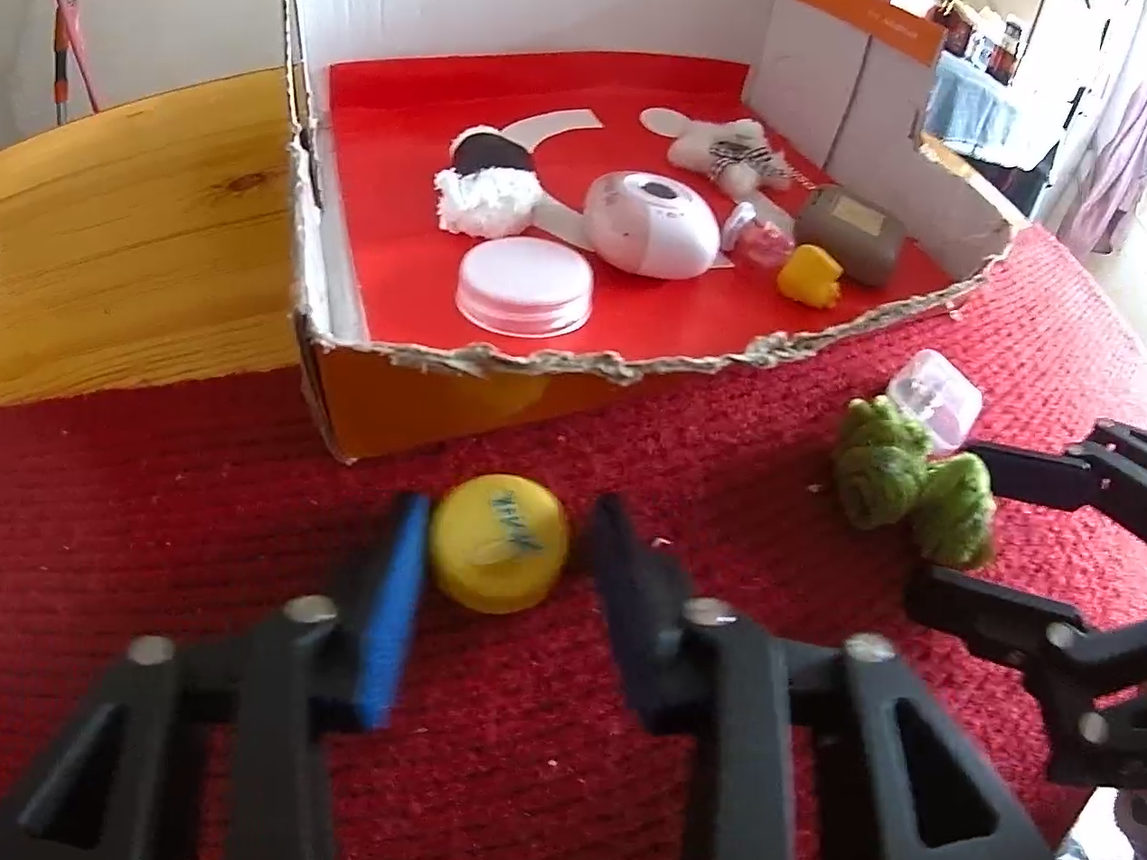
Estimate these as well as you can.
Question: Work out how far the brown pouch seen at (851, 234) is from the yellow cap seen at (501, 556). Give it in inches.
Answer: They're about 7.3 inches apart.

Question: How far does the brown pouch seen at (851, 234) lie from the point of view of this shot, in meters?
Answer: About 0.188 meters from the camera.

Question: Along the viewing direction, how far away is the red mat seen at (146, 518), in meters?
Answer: It's 0.117 meters away.

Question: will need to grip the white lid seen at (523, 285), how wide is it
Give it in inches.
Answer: Looks like 1.5 inches.

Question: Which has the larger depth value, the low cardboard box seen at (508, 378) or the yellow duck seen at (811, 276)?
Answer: The yellow duck is further away.

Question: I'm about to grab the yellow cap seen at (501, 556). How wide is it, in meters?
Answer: Roughly 0.029 meters.

